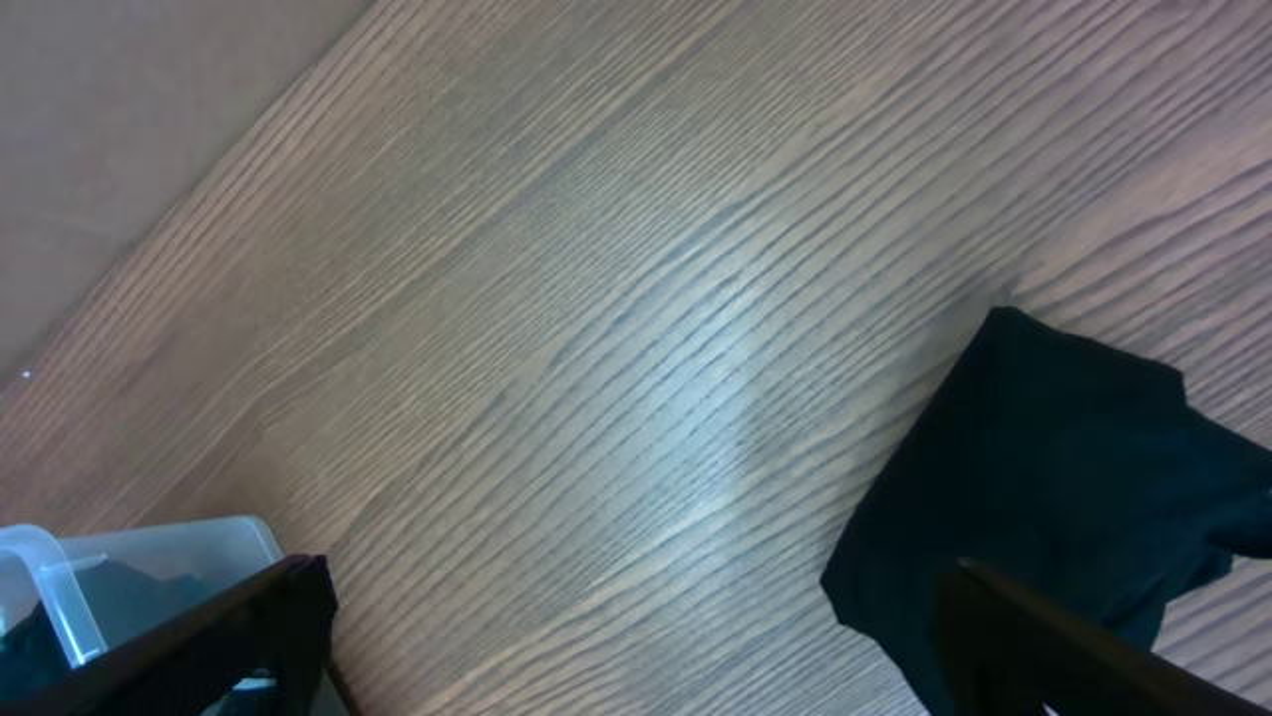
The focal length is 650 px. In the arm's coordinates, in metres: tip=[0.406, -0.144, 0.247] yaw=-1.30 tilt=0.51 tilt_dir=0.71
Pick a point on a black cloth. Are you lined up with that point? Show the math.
Black cloth: pixel (1062, 476)
Where the gripper would land: (743, 434)
Offset right in the image: about 0.140 m
Offset up in the image: about -0.011 m
Image right, in the arm's axes = (cos(yaw), sin(yaw)) = (cos(-1.30), sin(-1.30)) = (0.267, -0.964)
Image up, in the arm's axes = (-sin(yaw), cos(yaw)) = (0.964, 0.267)
Move = offset right * image right + offset up * image up = 0.140 * (0.267, -0.964) + (-0.011) * (0.964, 0.267) = (0.027, -0.138) m
New position = tip + move = (0.406, -0.144) + (0.027, -0.138) = (0.433, -0.282) m
Distance to move = sqrt(0.027^2 + (-0.138)^2) = 0.141 m
Lined up (within 0.02 m)? 0.141 >= 0.02, so no
